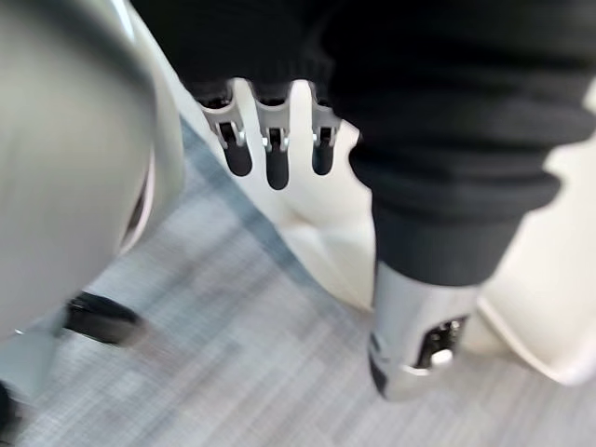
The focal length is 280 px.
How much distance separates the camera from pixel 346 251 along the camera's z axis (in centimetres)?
41.9

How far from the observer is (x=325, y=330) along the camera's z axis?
0.689 m

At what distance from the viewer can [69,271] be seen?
0.156m

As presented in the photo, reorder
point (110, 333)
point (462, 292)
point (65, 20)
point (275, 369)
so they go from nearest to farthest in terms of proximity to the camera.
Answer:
point (462, 292) → point (65, 20) → point (110, 333) → point (275, 369)

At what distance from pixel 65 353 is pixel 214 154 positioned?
44.5 centimetres

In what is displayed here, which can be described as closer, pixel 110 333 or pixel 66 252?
pixel 66 252

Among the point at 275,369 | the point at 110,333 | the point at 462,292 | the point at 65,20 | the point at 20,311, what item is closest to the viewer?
the point at 462,292

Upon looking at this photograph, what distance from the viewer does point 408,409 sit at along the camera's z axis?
2.601 feet

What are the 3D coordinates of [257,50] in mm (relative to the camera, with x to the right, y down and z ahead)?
(-10, -38, 60)

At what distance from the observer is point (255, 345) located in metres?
0.614

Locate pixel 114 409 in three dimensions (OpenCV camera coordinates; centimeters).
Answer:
(-34.3, 31.7, 50.3)

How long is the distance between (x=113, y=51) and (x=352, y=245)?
322 mm

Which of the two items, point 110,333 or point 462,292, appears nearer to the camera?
point 462,292

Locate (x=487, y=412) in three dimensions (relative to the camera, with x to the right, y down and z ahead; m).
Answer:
(0.605, 0.607, 0.953)

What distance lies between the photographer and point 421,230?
64mm

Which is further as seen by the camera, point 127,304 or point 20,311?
point 127,304

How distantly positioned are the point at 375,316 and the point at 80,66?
6.17 inches

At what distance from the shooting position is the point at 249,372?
1.987 ft

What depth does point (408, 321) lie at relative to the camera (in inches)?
3.14

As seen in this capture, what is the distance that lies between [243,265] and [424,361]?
0.554 meters

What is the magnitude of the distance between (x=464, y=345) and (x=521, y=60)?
402 millimetres

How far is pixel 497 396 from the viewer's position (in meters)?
0.978

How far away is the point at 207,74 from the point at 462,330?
0.097 m
